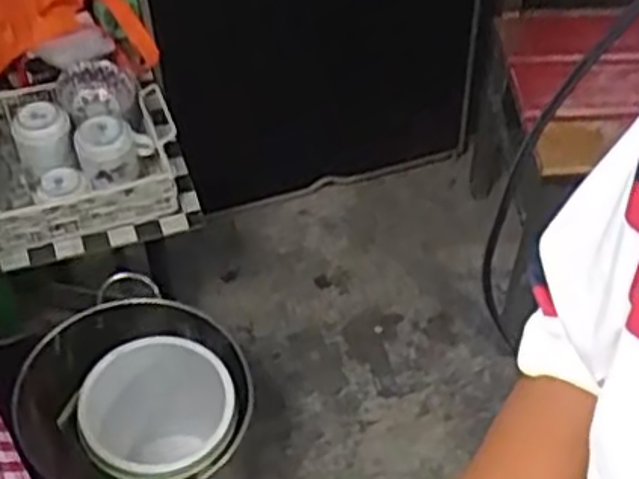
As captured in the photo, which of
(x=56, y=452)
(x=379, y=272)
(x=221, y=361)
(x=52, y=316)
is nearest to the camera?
(x=221, y=361)

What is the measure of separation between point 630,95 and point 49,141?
0.901m

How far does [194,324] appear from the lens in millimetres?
1455

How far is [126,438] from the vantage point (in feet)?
4.710

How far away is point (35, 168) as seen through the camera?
132.8 centimetres

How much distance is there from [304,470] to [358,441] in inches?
4.41

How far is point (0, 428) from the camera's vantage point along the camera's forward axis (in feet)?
2.918

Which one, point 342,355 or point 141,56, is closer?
point 141,56

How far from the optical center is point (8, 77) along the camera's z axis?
1529 millimetres

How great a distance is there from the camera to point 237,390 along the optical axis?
136.2 centimetres

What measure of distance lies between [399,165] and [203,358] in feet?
2.771

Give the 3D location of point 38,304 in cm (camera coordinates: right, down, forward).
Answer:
(-48.9, 11.4, 164.3)

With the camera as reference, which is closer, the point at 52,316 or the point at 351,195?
the point at 52,316

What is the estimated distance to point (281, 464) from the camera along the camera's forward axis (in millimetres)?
1583

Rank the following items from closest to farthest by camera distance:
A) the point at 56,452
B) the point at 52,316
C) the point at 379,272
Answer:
the point at 56,452, the point at 52,316, the point at 379,272

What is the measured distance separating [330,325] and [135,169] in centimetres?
57.5

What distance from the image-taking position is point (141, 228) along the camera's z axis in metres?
1.370

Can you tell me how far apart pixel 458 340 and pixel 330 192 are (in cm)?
44.2

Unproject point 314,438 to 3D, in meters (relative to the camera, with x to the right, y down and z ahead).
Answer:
(-0.008, 0.347, 1.627)

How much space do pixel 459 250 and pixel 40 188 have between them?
2.898 ft

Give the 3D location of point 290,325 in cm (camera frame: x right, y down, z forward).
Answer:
(-5.5, 16.5, 179.8)

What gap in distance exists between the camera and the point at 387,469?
62.34 inches

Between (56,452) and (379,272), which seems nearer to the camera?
(56,452)
